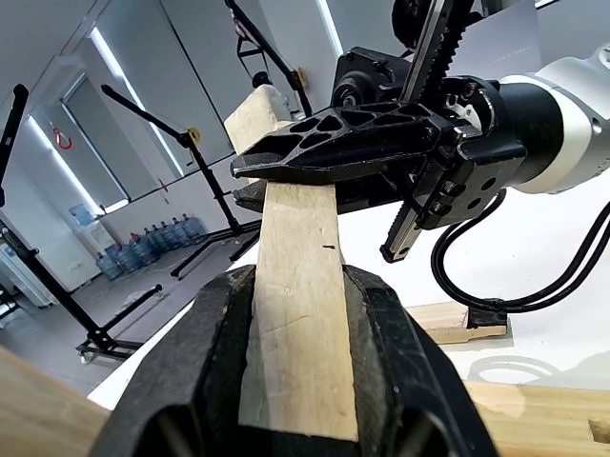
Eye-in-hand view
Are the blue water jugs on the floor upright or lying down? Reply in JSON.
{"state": "upright"}
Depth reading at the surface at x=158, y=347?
~6.1 centimeters
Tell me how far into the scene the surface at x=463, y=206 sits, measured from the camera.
~12.9 centimeters
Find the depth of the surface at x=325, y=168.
~10.8 centimeters
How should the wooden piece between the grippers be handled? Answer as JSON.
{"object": "wooden piece", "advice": "Keep a firm grip with one gripper before the other lets go, and don't pull in opposite directions."}
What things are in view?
I can see a robot arm with a black gripper, light wooden pieces, black cables, a white table, black metal stands and blue water jugs.
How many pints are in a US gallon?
There are 8 pints in a US gallon.
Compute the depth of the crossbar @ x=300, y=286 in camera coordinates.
~9.0 centimeters
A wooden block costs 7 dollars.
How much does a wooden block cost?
A wooden block costs 7 dollars.
